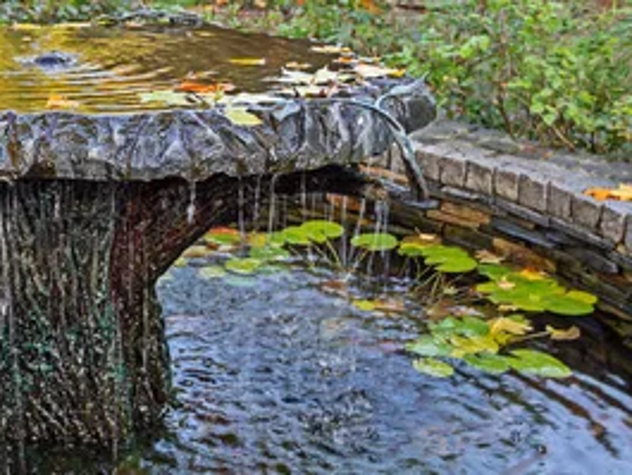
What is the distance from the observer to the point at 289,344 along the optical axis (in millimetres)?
3755

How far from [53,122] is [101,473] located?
1.00m

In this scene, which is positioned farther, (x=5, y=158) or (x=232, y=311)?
(x=232, y=311)

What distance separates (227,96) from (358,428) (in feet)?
3.35

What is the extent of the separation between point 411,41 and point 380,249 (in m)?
1.19

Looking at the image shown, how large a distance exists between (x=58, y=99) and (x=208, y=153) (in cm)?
48

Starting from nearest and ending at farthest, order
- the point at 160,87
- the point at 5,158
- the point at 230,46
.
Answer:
the point at 5,158 < the point at 160,87 < the point at 230,46

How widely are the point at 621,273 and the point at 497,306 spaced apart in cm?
41

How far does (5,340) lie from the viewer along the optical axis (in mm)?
2880

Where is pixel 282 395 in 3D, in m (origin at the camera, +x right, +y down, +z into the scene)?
(-0.09, 0.43, 3.38)

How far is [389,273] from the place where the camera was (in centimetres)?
450

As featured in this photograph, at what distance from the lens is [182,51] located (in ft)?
11.5

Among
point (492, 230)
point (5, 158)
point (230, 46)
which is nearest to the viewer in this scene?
point (5, 158)

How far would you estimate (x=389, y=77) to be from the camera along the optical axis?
3069 mm

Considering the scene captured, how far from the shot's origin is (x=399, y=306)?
4136mm

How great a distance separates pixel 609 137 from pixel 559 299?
971mm

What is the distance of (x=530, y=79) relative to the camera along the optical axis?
15.5 ft

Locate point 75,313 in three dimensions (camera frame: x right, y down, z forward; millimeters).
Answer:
(-575, 183, 2881)

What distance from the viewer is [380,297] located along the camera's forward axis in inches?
167

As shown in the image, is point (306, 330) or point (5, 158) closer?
point (5, 158)

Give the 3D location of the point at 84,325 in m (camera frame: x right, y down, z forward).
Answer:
(-0.56, 0.21, 2.90)

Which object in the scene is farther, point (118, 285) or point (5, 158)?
point (118, 285)

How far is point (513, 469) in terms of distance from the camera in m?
3.03
